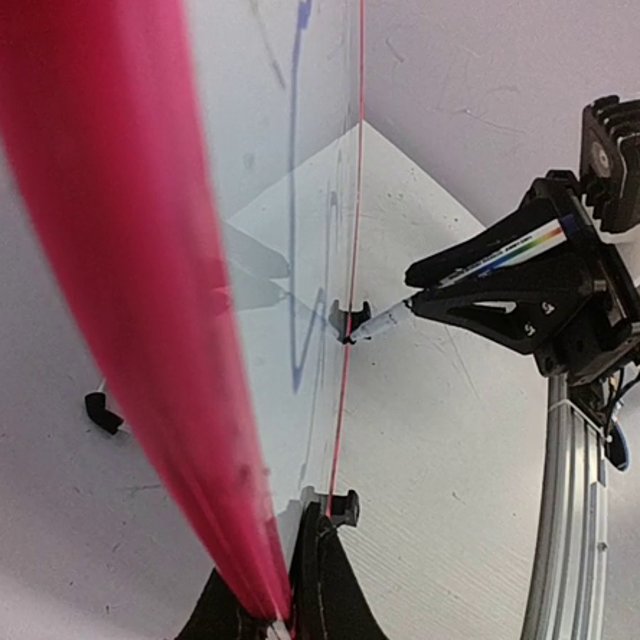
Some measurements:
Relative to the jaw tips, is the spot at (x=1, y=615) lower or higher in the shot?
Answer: Lower.
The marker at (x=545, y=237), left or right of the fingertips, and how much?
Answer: Right 11.7 centimeters.
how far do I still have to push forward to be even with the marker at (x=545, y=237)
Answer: 12.8 centimeters.
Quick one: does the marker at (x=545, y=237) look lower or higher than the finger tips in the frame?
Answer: Higher.
